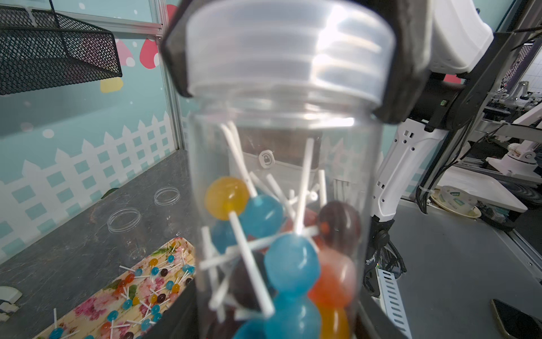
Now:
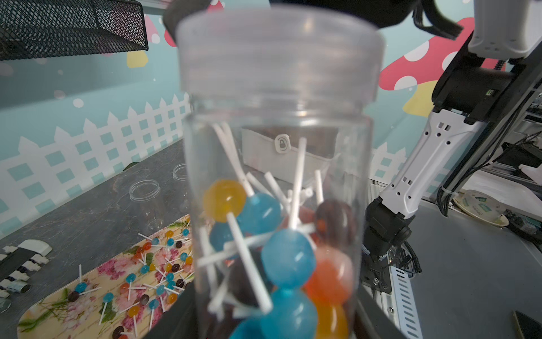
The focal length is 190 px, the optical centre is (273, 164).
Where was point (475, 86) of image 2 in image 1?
[433, 96]
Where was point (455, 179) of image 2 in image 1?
[430, 177]
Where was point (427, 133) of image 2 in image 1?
[396, 140]
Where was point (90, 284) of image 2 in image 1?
[66, 328]
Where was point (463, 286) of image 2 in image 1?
[445, 281]
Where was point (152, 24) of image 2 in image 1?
[126, 48]
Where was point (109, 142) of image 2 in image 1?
[84, 170]
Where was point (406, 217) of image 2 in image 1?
[381, 220]
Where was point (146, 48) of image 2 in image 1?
[120, 75]
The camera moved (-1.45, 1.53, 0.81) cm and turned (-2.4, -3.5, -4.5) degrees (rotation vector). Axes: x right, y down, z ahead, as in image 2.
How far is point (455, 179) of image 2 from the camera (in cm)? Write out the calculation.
In image 1: (430, 177)
Lens distortion: small
With the camera's turn undone = (430, 177) rotated by (2.4, 3.5, 4.5) degrees = (449, 183)
Parallax in x = 449 − 455 = -6 px, too small to triangulate
Depth ≈ 63.3 cm
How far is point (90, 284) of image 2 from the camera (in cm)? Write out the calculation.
In image 1: (66, 328)
Lens distortion: small, but non-square pixels can throw off triangulation
Depth ≈ 34.4 cm
